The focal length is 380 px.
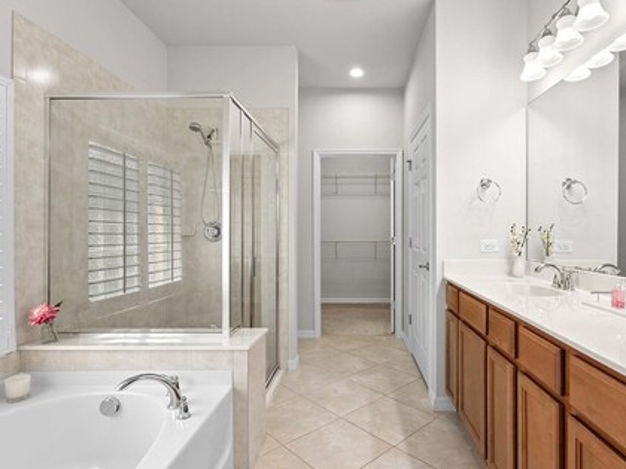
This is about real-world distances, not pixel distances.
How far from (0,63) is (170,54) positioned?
5.79ft

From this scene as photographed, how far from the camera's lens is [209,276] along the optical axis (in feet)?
7.08

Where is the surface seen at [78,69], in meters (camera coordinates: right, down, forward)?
(-1.31, -0.94, 2.32)

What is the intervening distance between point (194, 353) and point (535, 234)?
208 cm

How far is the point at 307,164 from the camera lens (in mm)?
4222

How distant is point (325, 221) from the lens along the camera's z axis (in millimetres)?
6098

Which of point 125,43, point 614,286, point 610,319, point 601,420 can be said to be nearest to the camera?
point 601,420

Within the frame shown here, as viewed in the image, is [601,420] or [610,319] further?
[610,319]

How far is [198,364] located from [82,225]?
3.30 ft

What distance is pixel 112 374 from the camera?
6.29 feet

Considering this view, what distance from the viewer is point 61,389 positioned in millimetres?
1900

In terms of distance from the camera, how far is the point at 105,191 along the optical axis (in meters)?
2.27

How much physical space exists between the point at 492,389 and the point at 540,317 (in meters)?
0.53

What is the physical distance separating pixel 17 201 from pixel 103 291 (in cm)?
60

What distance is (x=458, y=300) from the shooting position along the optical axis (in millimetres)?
2133

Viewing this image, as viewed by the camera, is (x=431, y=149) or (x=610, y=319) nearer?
(x=610, y=319)

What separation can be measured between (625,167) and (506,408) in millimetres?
1167

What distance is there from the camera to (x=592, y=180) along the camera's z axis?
5.89 feet

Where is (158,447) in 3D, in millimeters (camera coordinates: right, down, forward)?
(-521, 737, 1374)

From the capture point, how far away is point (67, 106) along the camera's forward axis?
7.02ft

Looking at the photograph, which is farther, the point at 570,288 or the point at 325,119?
the point at 325,119

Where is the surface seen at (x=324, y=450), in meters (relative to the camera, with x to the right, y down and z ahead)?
(0.07, 1.16, 2.05)

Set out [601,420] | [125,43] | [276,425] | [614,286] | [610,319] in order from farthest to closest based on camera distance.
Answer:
[125,43], [276,425], [614,286], [610,319], [601,420]
